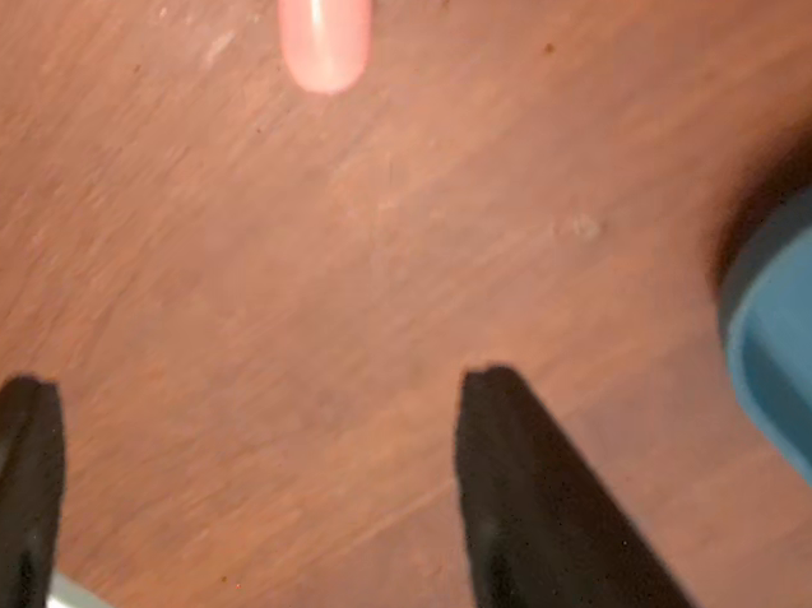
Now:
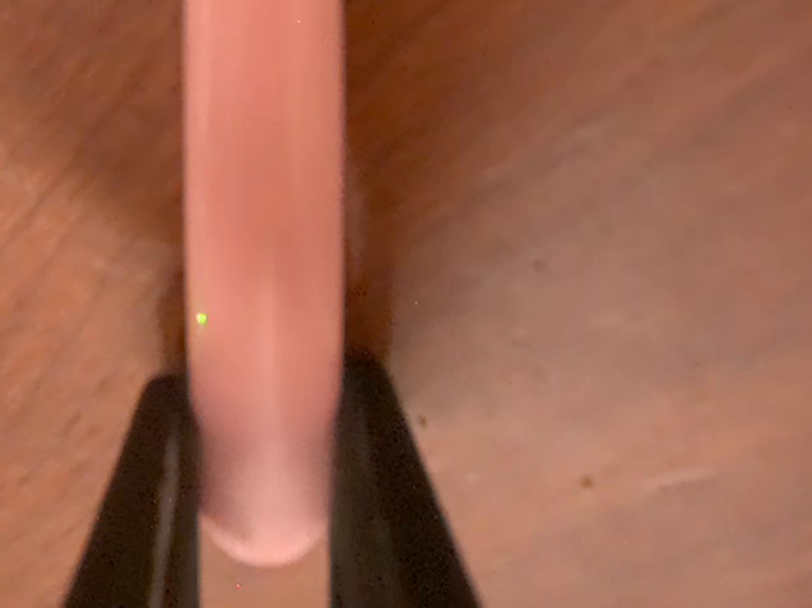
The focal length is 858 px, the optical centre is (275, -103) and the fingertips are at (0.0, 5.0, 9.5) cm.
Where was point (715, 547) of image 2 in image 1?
[630, 101]
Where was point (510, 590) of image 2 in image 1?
[498, 170]
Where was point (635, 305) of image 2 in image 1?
out of view
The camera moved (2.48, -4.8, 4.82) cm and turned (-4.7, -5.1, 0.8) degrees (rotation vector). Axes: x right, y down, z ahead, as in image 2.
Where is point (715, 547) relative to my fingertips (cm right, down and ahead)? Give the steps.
Same point in image 1: (630, 101)
Lens distortion: small
Corrected for the turn = (630, 101) rotated by (4.7, 5.1, -0.8) degrees = (719, 29)
Disparity in y = 29 - 547 = -518 px
Pixels from centre = 29 - (-103) = 132 px
Depth = (focal length * move down - pixels from centre * move ahead) / disparity = (858 * (-4.8) - 132 * 4.82) / (-518) = (-4118.4 - 636.24) / (-518) = -4754.64 / (-518) = 9.2 cm
Right of the camera ≈ 4.7 cm
Down from the camera ≈ 6.5 cm
Offset = (right, down, depth) - fingertips = (4.7, 6.5, 9.2) - (0.0, 5.0, 9.5) = (4.7, 1.5, -0.3) cm
Between the fingers? maybe
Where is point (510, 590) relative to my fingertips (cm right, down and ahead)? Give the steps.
Same point in image 1: (498, 170)
Lens distortion: small
Corrected for the turn = (498, 170) rotated by (4.7, 5.1, -0.8) degrees = (579, 97)
Disparity in y = 97 - 590 = -493 px
Pixels from centre = 97 - (-103) = 200 px
Depth = (focal length * move down - pixels from centre * move ahead) / disparity = (858 * (-4.8) - 200 * 4.82) / (-493) = (-4118.4 - 964) / (-493) = -5082.4 / (-493) = 10.3 cm
Right of the camera ≈ 2.8 cm
Down from the camera ≈ 7.8 cm
Offset = (right, down, depth) - fingertips = (2.8, 7.8, 10.3) - (0.0, 5.0, 9.5) = (2.8, 2.8, 0.8) cm
Between the fingers? no
